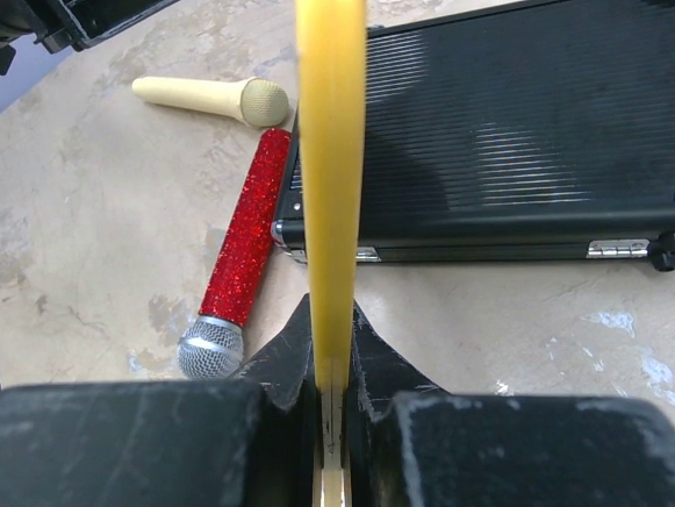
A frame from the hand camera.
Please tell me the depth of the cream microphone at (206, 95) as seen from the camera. 48.0cm
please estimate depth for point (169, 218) 47.4cm
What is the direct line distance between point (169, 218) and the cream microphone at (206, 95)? 13.5cm
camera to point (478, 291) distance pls 32.8cm
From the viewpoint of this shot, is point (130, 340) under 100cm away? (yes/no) yes
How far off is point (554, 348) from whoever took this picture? 29.5cm
